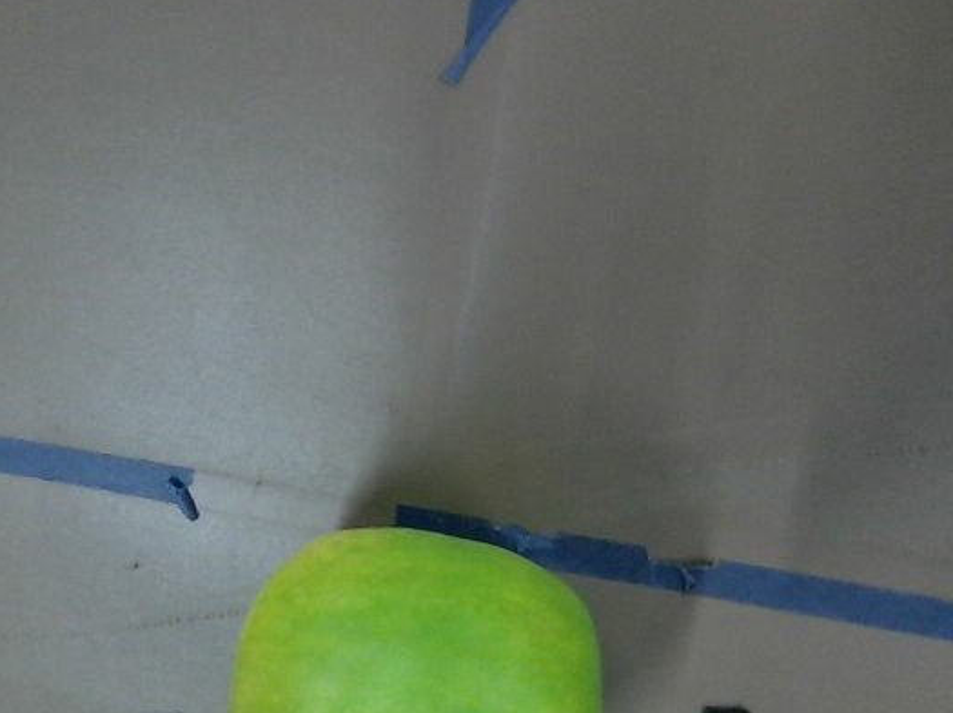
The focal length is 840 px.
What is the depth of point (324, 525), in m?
0.207
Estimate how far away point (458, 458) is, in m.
0.196
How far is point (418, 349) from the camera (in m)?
0.190
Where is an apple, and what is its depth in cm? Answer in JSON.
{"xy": [418, 688], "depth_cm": 14.0}
